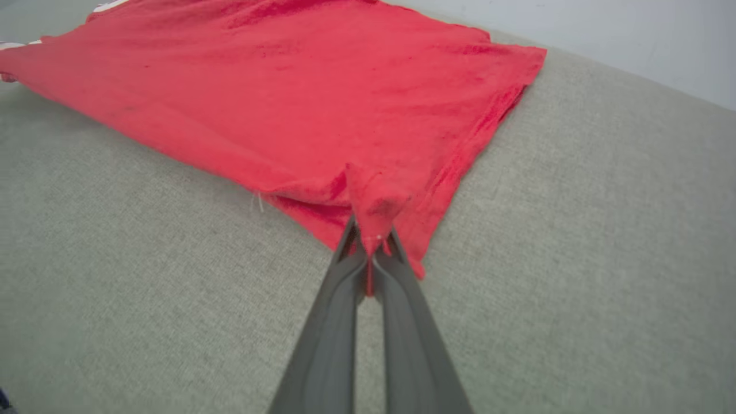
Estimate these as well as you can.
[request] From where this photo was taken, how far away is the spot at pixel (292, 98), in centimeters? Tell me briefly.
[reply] Relative to the camera, the spot at pixel (292, 98) sits at a depth of 22.6 cm.
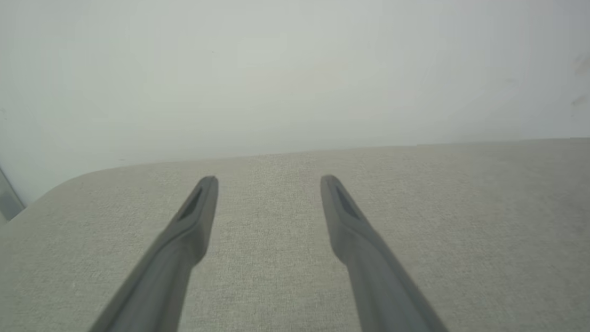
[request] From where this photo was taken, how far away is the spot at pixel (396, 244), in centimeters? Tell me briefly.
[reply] Relative to the camera, the spot at pixel (396, 244) sits at a depth of 25.7 cm.
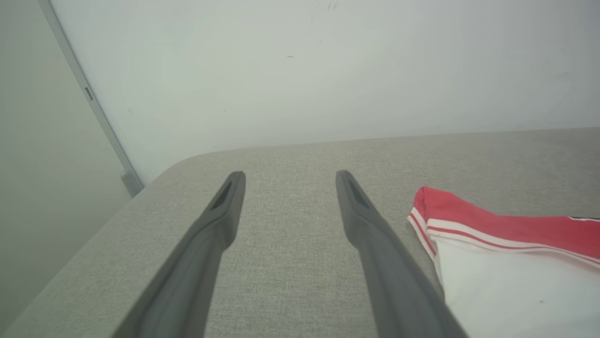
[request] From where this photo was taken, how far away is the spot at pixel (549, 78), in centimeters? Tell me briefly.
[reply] Relative to the camera, the spot at pixel (549, 78) sits at a depth of 51.0 cm.
